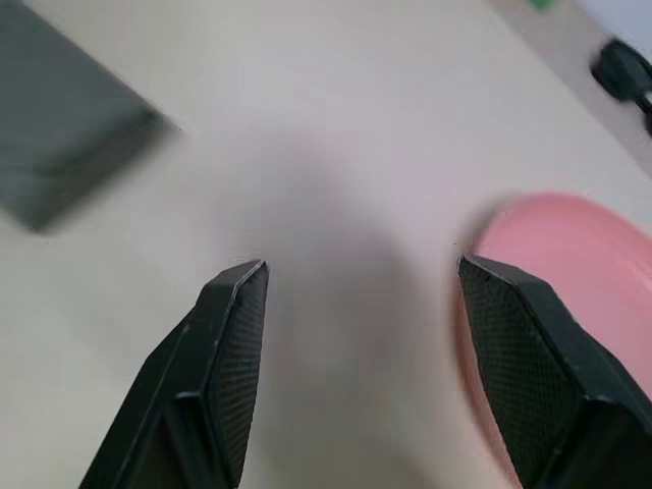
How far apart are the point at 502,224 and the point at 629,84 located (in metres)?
0.30

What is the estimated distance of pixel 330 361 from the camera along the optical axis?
144 mm

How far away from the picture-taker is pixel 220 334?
0.07 m

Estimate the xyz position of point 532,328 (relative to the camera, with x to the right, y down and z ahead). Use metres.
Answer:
(0.035, 0.014, 0.067)

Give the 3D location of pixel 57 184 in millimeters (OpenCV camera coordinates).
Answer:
(-90, -20, 136)

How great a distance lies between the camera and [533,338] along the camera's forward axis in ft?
0.22

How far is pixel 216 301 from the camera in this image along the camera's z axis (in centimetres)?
7.4

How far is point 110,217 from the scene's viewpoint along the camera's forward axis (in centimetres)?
14.4

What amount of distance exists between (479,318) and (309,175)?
0.400ft

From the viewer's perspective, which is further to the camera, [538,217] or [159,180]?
[538,217]

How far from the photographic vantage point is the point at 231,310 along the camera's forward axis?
0.237 feet

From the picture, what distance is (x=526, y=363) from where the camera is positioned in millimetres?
68

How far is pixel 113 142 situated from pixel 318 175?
0.294ft

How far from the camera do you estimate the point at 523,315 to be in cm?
7.0

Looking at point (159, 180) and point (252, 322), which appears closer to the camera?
point (252, 322)

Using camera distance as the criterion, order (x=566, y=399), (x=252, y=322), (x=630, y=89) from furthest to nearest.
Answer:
(x=630, y=89) → (x=252, y=322) → (x=566, y=399)

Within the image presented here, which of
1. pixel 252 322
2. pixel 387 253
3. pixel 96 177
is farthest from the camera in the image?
pixel 387 253

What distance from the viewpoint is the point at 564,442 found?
60 mm

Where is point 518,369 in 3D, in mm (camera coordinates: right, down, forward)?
(35, 22, 71)

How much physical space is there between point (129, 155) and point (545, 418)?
0.16 meters

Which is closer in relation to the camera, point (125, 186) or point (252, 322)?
point (252, 322)

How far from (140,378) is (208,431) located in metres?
0.01

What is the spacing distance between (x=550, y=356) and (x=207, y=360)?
0.05 meters
